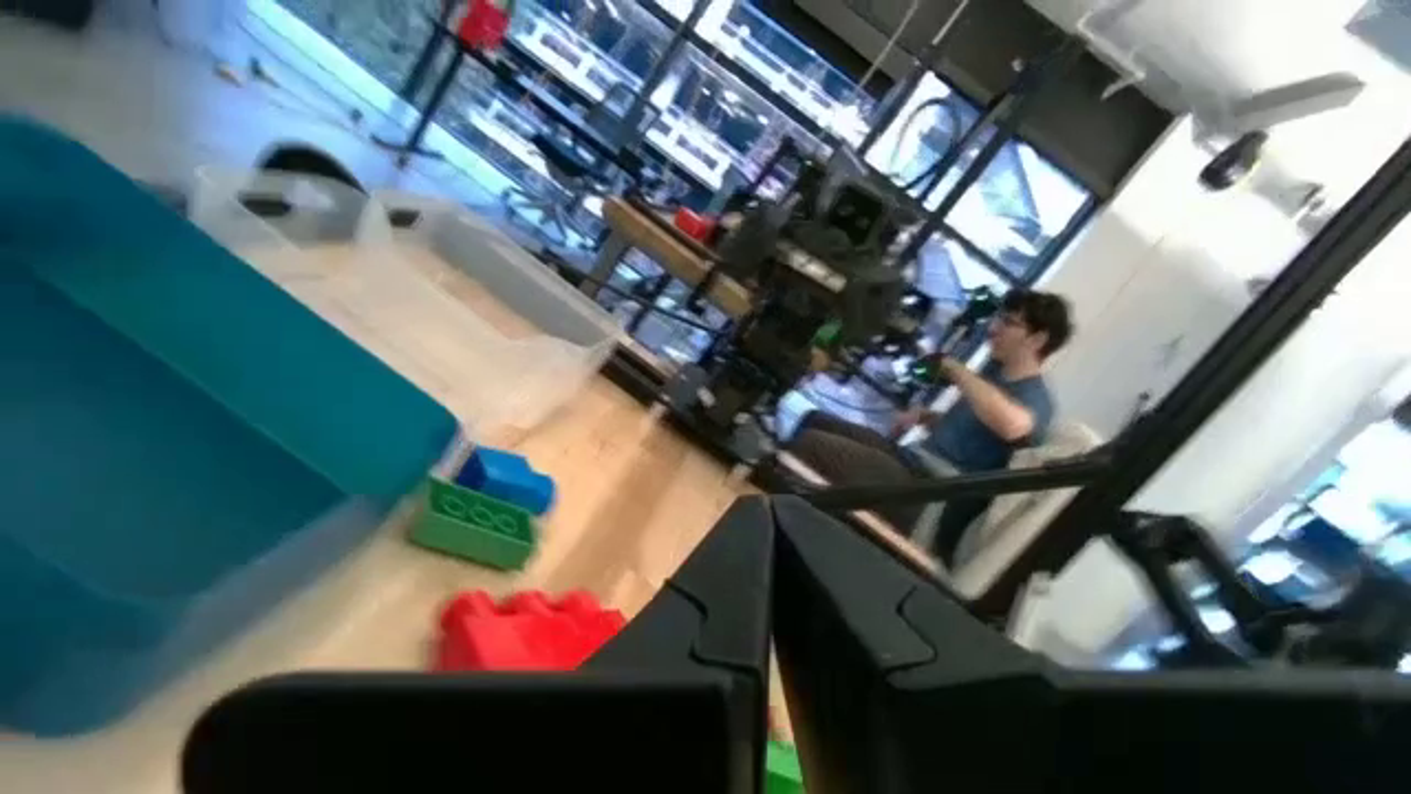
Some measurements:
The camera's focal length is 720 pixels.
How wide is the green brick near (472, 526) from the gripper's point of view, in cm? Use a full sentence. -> The width across the green brick near (472, 526) works out to 3.4 centimetres.
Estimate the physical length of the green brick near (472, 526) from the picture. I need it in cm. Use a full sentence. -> End to end, the green brick near (472, 526) spans about 6.2 centimetres.
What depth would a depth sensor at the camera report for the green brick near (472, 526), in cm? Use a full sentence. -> The distance between the camera and the green brick near (472, 526) comes out to 36.8 centimetres.
